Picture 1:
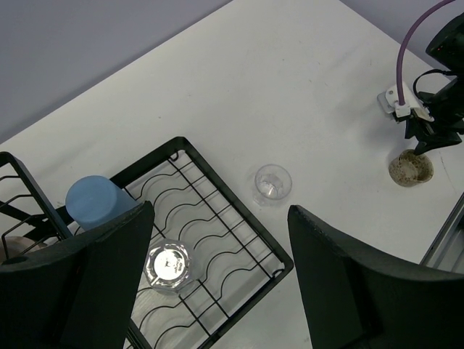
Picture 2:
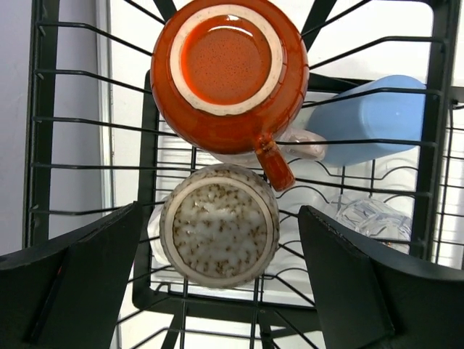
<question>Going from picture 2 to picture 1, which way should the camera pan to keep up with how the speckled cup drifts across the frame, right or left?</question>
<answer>right</answer>
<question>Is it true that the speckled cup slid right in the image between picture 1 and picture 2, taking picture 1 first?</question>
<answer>no</answer>
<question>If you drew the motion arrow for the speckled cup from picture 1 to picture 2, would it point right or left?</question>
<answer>left</answer>
